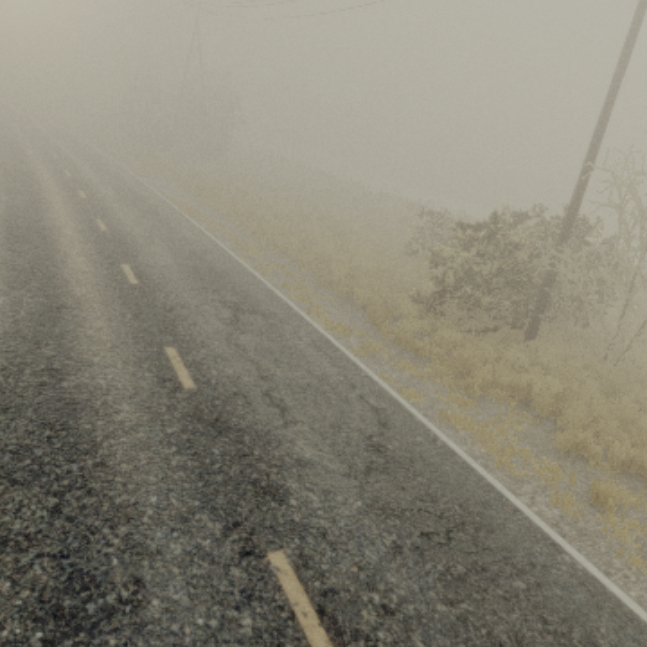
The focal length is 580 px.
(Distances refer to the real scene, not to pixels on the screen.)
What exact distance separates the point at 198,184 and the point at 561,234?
20.6m

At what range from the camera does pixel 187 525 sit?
20.0 feet

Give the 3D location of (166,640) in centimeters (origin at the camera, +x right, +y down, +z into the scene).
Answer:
(-123, 248, 485)

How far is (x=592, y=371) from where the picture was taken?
1381 cm

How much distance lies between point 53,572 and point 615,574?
6176 mm

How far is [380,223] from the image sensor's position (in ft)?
104

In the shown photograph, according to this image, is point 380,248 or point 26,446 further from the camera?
point 380,248

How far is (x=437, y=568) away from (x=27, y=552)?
13.0 feet

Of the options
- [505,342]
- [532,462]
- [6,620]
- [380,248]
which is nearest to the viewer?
[6,620]

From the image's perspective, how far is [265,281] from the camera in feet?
51.5

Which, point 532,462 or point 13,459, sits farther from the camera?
point 532,462

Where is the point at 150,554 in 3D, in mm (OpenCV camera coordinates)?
(-1608, 2120, 5645)

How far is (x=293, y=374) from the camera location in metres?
10.1

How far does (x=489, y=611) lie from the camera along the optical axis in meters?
5.83

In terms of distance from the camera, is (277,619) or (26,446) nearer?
(277,619)

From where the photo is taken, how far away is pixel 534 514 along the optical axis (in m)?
7.71

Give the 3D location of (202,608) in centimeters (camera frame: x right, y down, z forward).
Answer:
(-102, 239, 519)

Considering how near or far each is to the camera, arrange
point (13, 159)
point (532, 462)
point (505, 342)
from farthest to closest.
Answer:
point (13, 159), point (505, 342), point (532, 462)

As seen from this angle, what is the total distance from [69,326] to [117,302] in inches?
61.9
